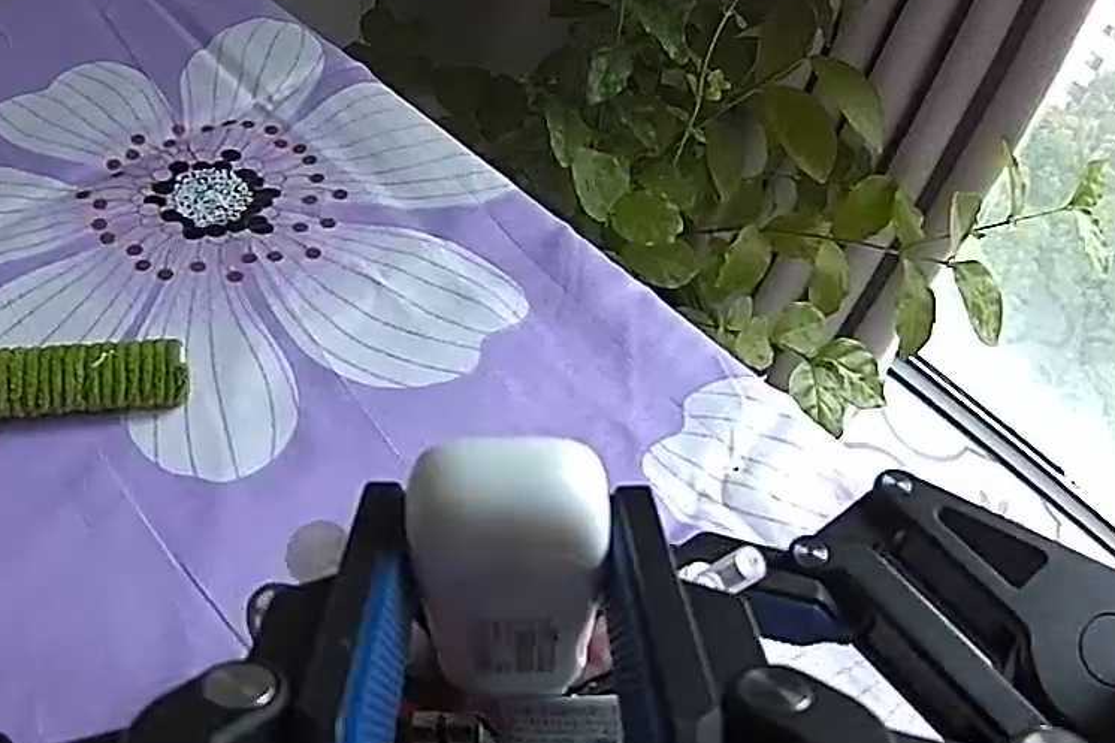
The leafy plant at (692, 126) stays where it is. Does the white bottle need to move up or down in the image to get there? -> Up
Is the white bottle less than 0.044 metres in width? (Y/N) -> Y
in this photo, which way does the leafy plant have to slide to end up at the white bottle: right or left? -> Left
If the white bottle stays put, does the leafy plant need a nudge closer to the camera or farther from the camera to meet it? -> Closer
